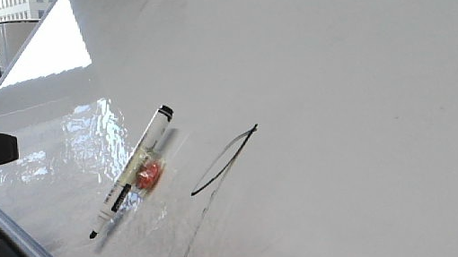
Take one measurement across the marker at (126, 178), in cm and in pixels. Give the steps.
True size ≈ 14.8 cm
Opposite edges: (92, 238), (168, 107)
Size in pixels = √((168 − 92)² + (238 − 107)²) = 151 px
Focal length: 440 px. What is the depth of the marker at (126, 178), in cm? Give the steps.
Depth = focal length × true size ÷ size in pixels = 440 × 14.8 ÷ 151 = 43.1 cm
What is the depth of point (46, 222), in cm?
51.2
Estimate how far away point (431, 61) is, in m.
0.27
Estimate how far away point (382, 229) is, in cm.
24.3
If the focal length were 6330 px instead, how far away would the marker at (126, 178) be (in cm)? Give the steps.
Depth = focal length × true size ÷ size in pixels = 6330 × 14.8 ÷ 151 = 620.4 cm
